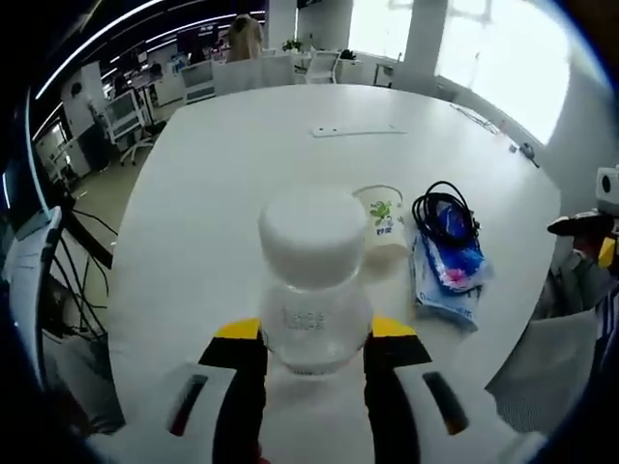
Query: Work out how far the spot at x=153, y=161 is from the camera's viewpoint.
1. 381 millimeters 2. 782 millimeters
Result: 1. 381 millimeters
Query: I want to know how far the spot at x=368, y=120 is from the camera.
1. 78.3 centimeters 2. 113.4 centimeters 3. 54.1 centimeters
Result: 3. 54.1 centimeters
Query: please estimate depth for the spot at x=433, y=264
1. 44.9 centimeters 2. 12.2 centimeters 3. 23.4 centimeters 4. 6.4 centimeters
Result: 3. 23.4 centimeters
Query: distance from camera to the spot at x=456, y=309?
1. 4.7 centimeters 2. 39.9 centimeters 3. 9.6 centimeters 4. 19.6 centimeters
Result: 4. 19.6 centimeters
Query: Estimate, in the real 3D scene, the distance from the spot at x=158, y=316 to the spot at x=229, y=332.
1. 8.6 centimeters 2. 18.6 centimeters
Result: 2. 18.6 centimeters
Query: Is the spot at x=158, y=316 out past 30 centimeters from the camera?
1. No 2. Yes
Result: 1. No
